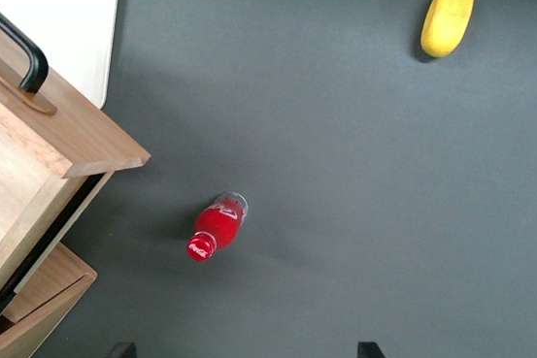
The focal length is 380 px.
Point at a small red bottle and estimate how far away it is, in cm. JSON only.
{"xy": [218, 223], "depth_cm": 44.5}
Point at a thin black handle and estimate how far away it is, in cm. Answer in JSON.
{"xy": [36, 75], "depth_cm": 28.2}
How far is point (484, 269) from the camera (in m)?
0.58
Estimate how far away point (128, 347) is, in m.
0.14
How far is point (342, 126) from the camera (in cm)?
53.6
